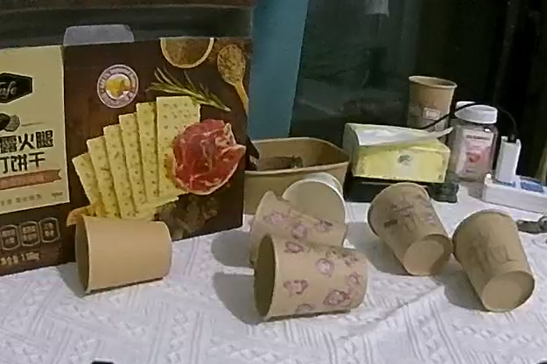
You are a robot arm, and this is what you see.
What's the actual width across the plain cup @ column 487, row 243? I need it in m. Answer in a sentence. The real-world width of the plain cup @ column 487, row 243 is close to 0.059 metres.
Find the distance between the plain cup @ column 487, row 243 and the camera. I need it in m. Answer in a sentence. The range from the camera to the plain cup @ column 487, row 243 is 0.498 metres.
